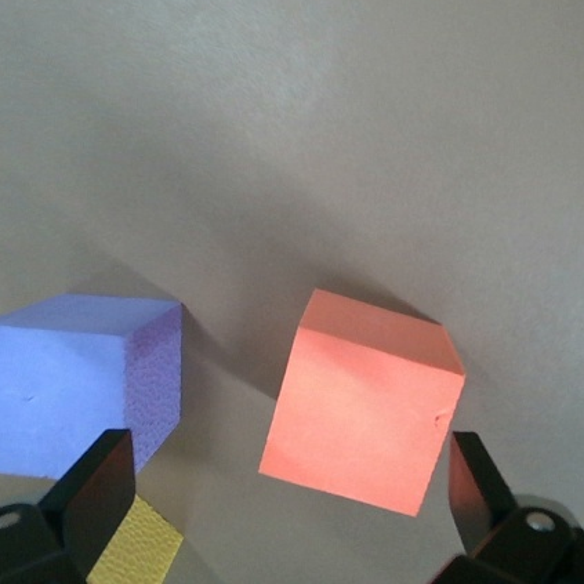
Once the picture is rotated 180 degrees, which would have the smaller top-origin y pixel value, the orange block seen at [373, 380] or the yellow block seen at [144, 546]?
the yellow block

To drag the yellow block seen at [144, 546] toward the middle of the image, which side of it do you hold, left or right?
right

Scanning the photo from the right edge inward, does the lilac cube seen at [73, 366] show up earlier than the orange block seen at [373, 380]?
no

If the arm must stay on the far side of the lilac cube seen at [73, 366] from the orange block seen at [373, 380], which side of the lilac cube seen at [73, 366] should it be on, left or right?
left

